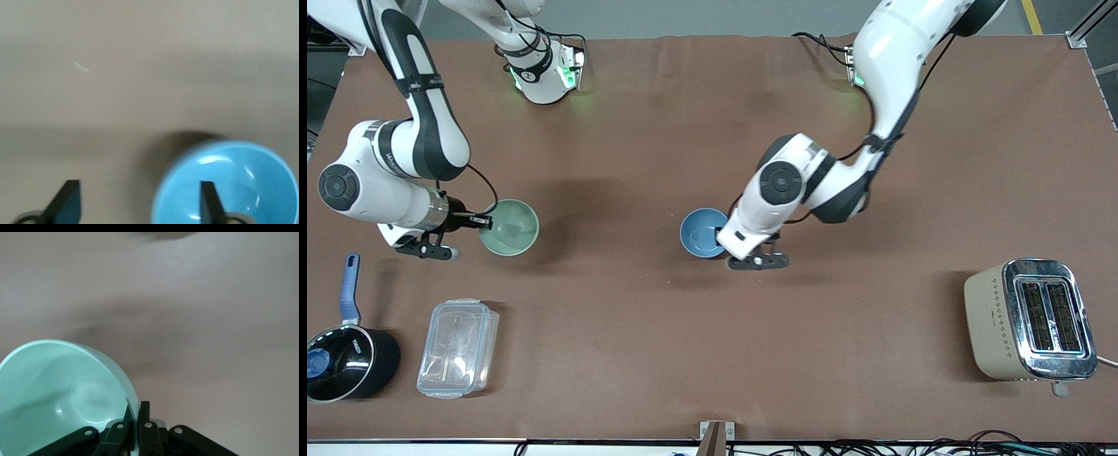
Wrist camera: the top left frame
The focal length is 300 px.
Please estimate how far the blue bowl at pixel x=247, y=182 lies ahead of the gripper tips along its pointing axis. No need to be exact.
around 14 centimeters
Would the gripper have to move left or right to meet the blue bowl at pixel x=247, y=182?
right
